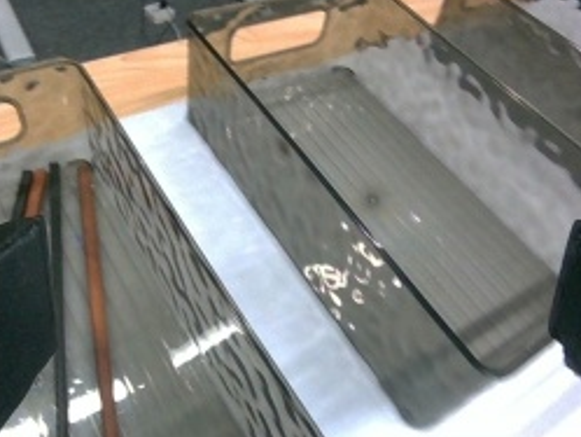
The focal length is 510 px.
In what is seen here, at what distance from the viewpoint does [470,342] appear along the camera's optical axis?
29.2 cm

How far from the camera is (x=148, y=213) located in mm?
244

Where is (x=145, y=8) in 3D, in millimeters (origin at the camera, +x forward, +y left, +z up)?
(1483, 433, 628)

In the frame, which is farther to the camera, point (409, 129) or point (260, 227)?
point (409, 129)

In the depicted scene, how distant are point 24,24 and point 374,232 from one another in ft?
4.708

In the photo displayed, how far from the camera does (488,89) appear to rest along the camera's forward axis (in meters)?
0.328

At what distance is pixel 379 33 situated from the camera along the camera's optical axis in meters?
0.386

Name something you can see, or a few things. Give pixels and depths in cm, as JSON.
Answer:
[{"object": "chopsticks", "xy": [96, 309], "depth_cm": 25.3}]

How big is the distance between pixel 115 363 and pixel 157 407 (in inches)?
1.21

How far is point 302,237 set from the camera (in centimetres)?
28.0

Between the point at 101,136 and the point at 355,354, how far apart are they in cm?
18.1

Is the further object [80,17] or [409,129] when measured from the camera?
[80,17]

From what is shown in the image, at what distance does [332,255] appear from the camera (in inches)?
10.22

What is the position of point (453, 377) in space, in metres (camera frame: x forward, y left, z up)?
(0.212, -0.066, -0.065)

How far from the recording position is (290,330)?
27.5 cm

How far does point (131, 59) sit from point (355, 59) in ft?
0.618

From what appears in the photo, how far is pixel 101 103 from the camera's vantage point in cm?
25.1

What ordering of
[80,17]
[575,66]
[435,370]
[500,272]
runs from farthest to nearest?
1. [80,17]
2. [575,66]
3. [500,272]
4. [435,370]
